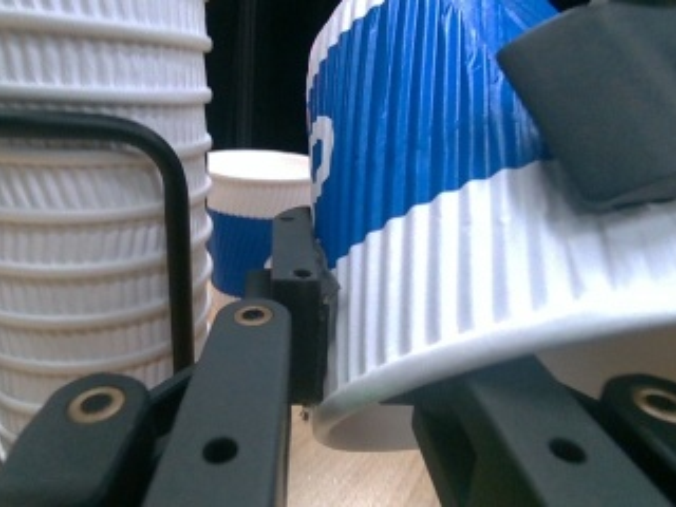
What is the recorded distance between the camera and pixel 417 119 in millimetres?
85

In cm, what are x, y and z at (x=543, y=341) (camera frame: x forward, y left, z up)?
(6.1, -2.7, -1.1)

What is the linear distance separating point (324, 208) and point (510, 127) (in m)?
0.040

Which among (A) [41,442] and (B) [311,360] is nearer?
(A) [41,442]

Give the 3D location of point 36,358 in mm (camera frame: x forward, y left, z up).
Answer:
(123, 85, -30)

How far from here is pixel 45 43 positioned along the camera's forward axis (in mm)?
97

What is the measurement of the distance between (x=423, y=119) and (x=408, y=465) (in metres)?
0.146

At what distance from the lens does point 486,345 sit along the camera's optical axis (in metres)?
0.064

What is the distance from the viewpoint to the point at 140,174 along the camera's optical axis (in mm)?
118

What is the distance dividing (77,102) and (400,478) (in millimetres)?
165

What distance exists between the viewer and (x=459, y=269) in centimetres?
7.0

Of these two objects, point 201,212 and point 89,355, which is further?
point 201,212

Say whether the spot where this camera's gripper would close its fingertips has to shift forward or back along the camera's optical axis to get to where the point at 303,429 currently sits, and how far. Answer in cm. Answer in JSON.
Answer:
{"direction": "forward", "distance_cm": 8.1}

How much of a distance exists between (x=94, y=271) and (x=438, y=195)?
0.092 meters

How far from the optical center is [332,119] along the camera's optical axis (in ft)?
0.336

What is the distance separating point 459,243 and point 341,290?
0.025 meters

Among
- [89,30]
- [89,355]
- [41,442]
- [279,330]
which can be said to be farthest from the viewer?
[89,355]

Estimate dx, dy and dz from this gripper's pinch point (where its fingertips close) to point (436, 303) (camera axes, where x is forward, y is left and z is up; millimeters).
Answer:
(-42, -13, -5)

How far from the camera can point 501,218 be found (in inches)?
2.79

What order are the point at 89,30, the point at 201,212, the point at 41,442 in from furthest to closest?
the point at 201,212
the point at 89,30
the point at 41,442

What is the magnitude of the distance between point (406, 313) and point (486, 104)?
39 millimetres

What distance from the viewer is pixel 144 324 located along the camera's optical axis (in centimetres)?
13.2

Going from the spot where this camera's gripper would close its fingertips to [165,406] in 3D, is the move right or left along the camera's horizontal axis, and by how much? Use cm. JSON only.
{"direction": "left", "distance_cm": 2.7}

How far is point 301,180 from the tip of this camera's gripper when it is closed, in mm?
136

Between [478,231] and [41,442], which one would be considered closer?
[41,442]

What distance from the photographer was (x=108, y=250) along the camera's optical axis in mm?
119

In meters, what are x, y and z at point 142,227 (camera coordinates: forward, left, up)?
(0.123, 0.054, 0.007)
